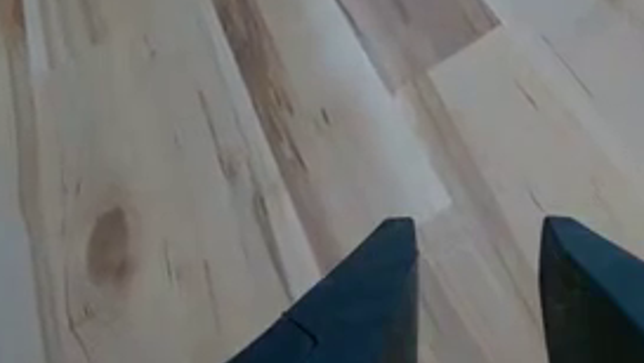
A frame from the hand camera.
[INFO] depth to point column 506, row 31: 24.3 centimetres
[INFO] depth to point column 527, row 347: 19.1 centimetres
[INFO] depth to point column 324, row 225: 23.9 centimetres
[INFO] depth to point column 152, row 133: 29.6 centimetres
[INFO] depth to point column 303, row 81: 27.3 centimetres
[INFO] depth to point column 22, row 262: 29.2 centimetres
